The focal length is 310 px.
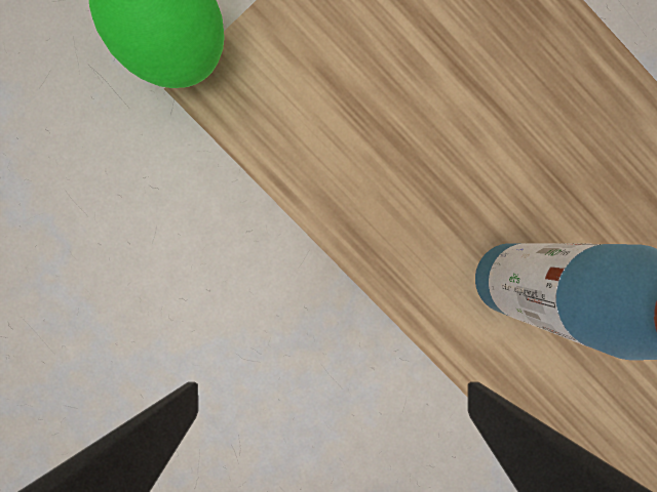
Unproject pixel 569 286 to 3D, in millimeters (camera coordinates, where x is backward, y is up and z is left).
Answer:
(-118, -15, -92)

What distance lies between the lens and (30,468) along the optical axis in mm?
179

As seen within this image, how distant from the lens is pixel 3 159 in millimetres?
176

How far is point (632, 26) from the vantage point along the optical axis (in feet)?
0.621

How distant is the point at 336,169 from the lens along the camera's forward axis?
18.3 cm

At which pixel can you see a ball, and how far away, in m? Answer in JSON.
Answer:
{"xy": [162, 38], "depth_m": 0.132}

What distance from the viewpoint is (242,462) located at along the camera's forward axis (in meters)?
0.184

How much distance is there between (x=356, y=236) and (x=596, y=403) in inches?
7.13

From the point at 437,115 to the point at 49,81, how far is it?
22.5 cm

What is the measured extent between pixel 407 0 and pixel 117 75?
0.571 ft

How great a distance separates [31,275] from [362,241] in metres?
0.192

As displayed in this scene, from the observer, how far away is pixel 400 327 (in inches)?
7.31

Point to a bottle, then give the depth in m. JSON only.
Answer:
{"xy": [578, 292], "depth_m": 0.114}

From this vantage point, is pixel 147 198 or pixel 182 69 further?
pixel 147 198

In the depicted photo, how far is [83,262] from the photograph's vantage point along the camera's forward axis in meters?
0.179

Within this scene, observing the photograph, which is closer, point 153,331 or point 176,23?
point 176,23

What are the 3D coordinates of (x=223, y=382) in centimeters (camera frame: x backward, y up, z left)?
(-18.3, -8.1, 6.2)

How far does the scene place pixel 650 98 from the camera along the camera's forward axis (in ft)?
0.622
